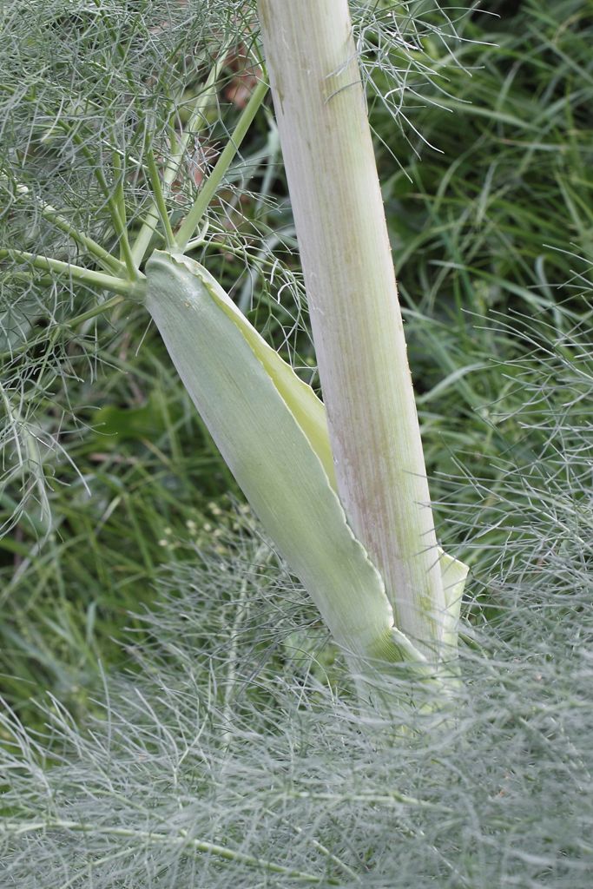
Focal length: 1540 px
the branching stem @ <220, 167> camera depth - 442 millimetres
camera depth of the pale green sheath - 432 millimetres
the spot at <297, 176> distance from lens - 417 millimetres
the spot at <324, 29> distance from viewpoint - 408 millimetres
the pale green sheath @ <277, 454> to the spot at <38, 106> dist - 124 millimetres
